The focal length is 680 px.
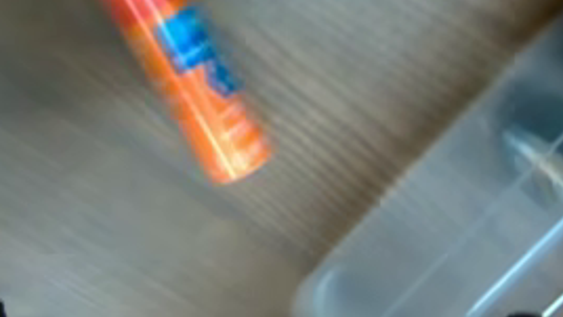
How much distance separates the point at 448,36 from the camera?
0.30 metres

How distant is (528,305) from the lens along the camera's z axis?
35.9 cm

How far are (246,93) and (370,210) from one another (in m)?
0.08

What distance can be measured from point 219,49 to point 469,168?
0.13 m

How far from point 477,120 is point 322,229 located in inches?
3.43

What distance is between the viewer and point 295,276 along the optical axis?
32.9cm

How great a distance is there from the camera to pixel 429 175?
12.69 inches

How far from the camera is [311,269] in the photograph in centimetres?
33.0

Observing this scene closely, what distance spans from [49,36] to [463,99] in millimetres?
182

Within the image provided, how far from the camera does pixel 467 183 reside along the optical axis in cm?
32.8

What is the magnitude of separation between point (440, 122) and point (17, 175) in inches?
7.38

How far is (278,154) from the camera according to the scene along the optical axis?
0.30 metres

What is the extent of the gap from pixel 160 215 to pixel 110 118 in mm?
50

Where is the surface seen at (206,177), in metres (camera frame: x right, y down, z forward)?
(-0.033, 0.008, 0.303)

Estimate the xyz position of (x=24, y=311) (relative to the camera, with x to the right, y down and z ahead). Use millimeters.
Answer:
(-117, 69, 312)

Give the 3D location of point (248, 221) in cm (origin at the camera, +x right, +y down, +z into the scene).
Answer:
(-1.5, 2.8, 31.5)

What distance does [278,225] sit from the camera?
0.32 meters

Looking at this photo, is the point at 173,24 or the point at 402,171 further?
the point at 402,171

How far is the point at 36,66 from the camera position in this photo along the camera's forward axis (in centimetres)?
27.2
